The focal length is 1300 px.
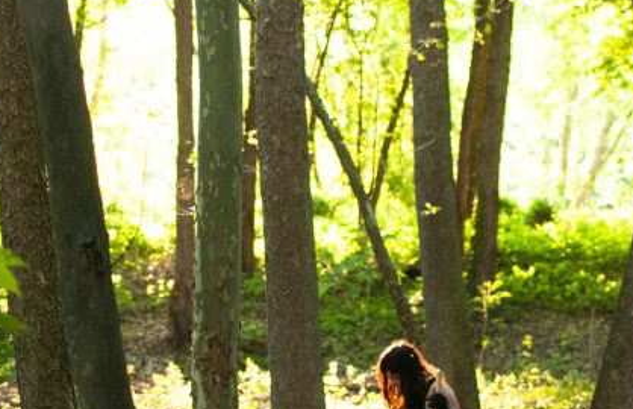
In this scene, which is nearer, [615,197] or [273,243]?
[273,243]

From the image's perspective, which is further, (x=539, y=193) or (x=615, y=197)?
(x=615, y=197)

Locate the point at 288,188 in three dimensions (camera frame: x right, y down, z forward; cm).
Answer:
(-18, -10, 832)

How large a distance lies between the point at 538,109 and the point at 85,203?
48.1 metres

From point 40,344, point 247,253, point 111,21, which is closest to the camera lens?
point 40,344

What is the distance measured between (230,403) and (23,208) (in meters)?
1.12

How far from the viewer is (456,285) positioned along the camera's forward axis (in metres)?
10.1

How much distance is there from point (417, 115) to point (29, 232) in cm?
561

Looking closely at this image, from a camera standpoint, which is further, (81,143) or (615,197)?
(615,197)

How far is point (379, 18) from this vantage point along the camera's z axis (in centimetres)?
2568

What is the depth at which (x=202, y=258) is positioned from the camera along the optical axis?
5.02 metres

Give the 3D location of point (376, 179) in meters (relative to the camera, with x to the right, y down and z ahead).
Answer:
(0.94, -0.40, 20.91)

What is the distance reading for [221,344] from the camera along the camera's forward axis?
511 centimetres

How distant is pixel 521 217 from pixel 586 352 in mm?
8036

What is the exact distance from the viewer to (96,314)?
345 centimetres

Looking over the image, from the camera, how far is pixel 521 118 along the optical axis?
58651 millimetres

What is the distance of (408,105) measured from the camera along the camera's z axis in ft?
103

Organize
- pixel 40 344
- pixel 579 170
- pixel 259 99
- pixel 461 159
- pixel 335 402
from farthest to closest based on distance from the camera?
pixel 579 170 → pixel 461 159 → pixel 335 402 → pixel 259 99 → pixel 40 344

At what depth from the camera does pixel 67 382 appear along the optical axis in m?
4.99

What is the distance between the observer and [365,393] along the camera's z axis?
15835 millimetres

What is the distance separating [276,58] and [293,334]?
1.78 m

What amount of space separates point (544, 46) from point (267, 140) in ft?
122

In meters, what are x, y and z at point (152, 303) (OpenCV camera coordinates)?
(-3.31, 2.00, 26.06)
